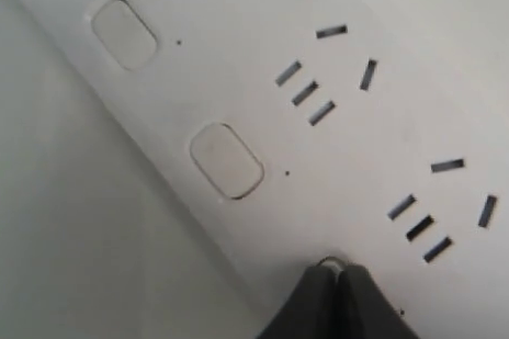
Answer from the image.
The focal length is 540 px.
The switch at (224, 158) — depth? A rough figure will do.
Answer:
13 centimeters.
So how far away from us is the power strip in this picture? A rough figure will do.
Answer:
13 centimeters.
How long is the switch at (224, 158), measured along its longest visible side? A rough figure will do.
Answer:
2 centimeters.
